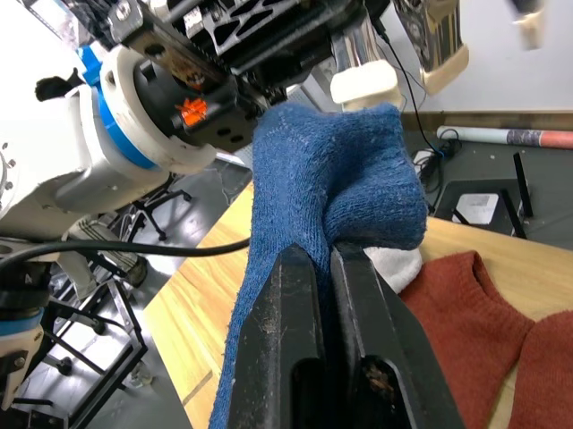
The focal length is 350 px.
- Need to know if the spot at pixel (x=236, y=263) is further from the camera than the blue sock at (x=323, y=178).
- yes
